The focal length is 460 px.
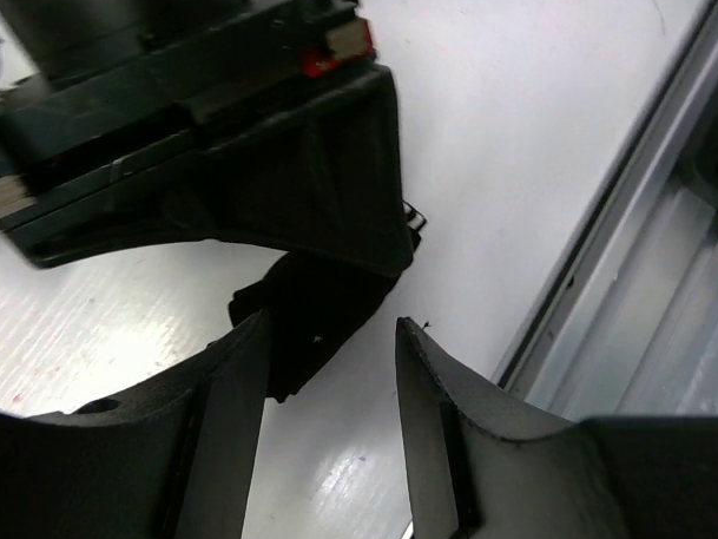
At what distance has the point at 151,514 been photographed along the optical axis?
0.065m

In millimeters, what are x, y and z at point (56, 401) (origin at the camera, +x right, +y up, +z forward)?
(-116, -50, 172)

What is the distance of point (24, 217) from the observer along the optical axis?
99mm

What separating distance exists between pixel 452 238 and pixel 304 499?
124 millimetres

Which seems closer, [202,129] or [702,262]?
[202,129]

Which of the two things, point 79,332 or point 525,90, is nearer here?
point 79,332

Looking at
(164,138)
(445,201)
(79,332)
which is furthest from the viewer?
(445,201)

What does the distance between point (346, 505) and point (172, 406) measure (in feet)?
0.446

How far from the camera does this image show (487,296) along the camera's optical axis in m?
0.202

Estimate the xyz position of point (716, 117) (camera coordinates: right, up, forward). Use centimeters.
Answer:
(16.8, 7.1, 21.7)

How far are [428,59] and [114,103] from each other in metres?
0.154

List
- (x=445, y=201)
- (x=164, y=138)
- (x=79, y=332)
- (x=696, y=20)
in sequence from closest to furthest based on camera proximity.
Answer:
(x=164, y=138) < (x=79, y=332) < (x=445, y=201) < (x=696, y=20)

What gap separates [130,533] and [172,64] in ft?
0.277

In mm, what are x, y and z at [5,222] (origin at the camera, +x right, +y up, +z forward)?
(-77, 10, 98)

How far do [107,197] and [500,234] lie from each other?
0.158 m

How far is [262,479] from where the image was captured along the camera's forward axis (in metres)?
0.181

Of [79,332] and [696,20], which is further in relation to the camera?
[696,20]

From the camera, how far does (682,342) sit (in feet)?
0.692

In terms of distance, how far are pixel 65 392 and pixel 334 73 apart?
154mm

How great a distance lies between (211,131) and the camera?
0.110 metres

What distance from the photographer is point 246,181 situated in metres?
0.128

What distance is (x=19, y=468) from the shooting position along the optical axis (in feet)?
0.137

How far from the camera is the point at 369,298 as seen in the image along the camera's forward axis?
187 mm
